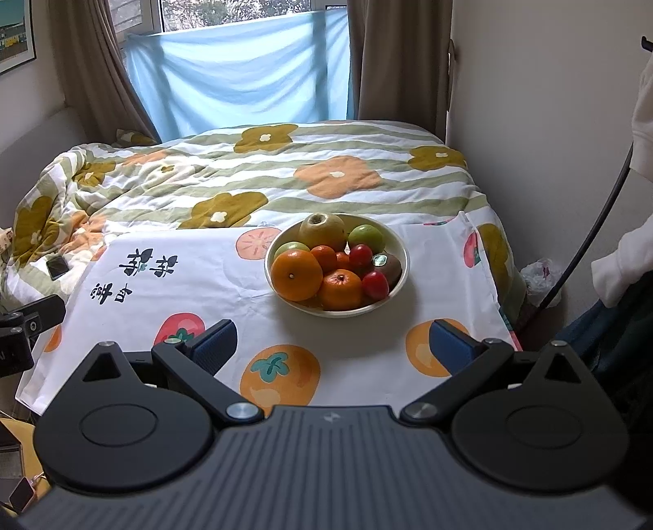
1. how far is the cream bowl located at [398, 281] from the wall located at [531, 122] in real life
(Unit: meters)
I'd say 0.823 m.
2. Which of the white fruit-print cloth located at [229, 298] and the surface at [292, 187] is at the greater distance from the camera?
The surface at [292, 187].
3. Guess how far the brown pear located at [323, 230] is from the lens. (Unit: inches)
I'd estimate 16.8 in.
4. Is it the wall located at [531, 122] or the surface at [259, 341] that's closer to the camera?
The closer one is the surface at [259, 341].
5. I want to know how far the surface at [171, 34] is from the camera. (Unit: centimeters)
About 119.9 cm from the camera.
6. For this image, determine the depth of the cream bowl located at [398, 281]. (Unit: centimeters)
Close to 39.9 cm.
